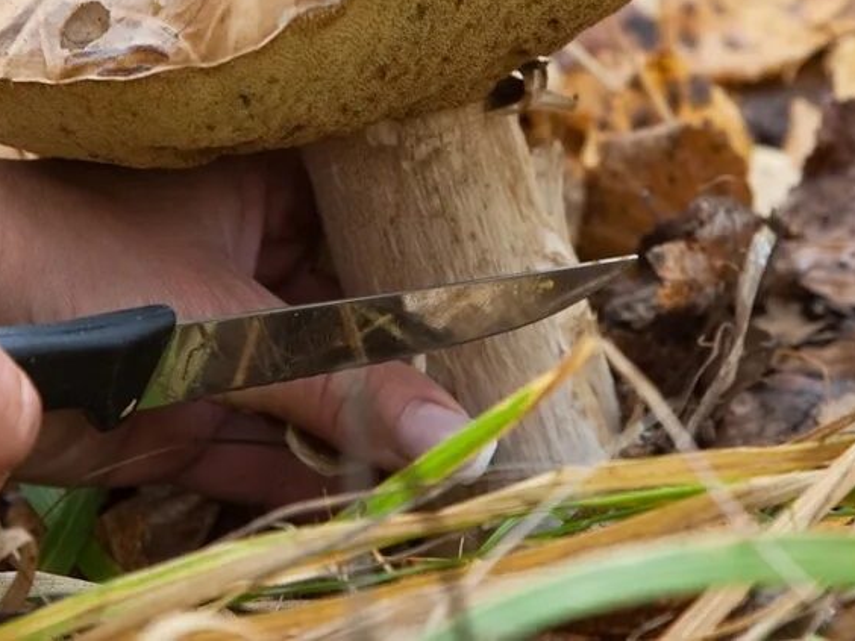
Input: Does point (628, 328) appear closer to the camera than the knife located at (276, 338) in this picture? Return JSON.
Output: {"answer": false}
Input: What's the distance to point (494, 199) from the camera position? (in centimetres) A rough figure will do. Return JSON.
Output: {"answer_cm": 52}
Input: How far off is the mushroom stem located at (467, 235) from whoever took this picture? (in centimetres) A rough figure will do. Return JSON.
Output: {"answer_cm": 52}
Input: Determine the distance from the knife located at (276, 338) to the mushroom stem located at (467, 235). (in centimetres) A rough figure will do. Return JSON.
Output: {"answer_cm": 7}
